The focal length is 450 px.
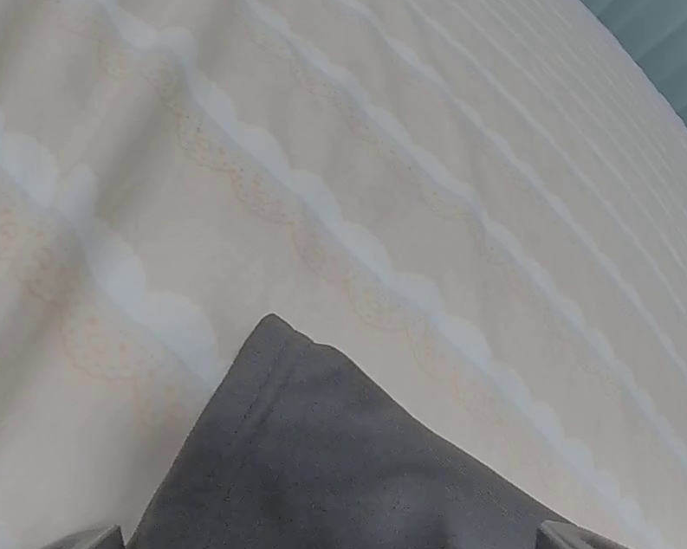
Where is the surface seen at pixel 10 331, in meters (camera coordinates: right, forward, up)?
(-0.086, 0.098, -0.013)

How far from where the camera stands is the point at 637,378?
25.2cm

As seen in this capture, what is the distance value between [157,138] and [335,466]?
123 millimetres

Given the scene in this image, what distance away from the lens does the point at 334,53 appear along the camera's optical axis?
231mm

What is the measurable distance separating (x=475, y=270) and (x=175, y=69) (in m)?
0.156

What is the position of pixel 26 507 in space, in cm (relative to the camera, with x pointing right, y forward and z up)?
(-7.4, 8.3, -5.3)

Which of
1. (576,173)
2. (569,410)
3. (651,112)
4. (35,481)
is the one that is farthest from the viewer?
(651,112)

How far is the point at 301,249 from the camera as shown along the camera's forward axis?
0.160 m

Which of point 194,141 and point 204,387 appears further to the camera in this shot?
point 194,141

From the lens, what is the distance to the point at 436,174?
22.5 centimetres

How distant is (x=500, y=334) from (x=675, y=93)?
1.480 metres

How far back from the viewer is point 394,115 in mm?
230

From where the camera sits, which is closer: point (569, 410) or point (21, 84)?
point (21, 84)

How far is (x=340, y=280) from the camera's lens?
0.534 feet

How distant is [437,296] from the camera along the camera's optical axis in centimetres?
18.5

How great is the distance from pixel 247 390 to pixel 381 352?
0.055 meters

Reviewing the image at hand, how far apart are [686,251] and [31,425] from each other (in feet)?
1.909

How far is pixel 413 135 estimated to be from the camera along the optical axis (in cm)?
23.2

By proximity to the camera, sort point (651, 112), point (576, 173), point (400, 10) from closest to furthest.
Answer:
point (400, 10) → point (576, 173) → point (651, 112)

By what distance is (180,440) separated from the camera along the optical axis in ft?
0.362

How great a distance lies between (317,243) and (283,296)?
0.090 ft

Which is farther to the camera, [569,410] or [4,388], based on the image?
[569,410]

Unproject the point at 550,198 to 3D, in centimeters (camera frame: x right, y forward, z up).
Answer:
(13.8, 28.6, 5.2)
